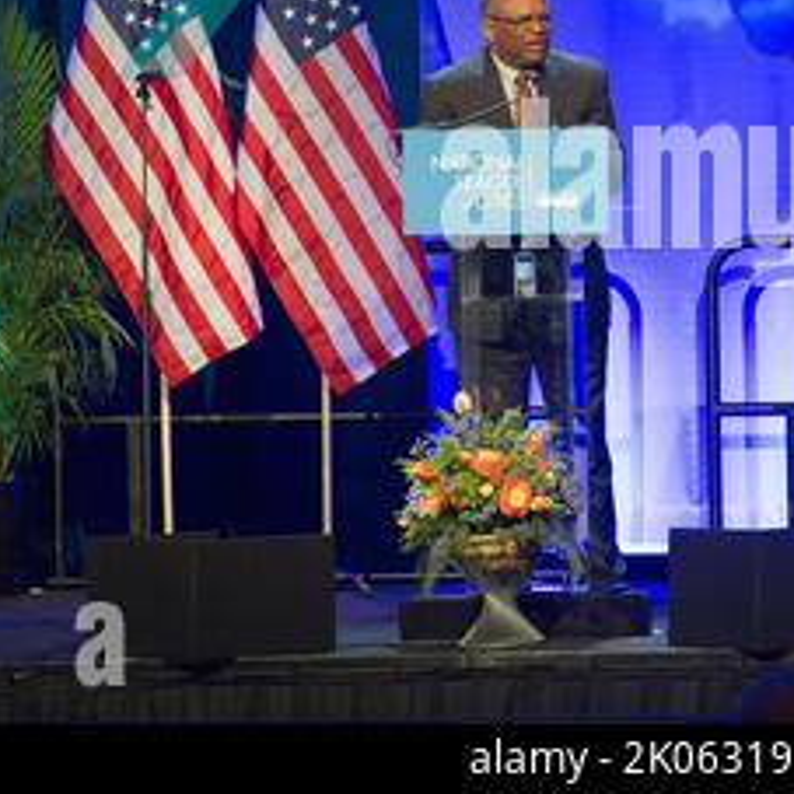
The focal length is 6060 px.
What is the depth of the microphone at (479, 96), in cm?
1667.2
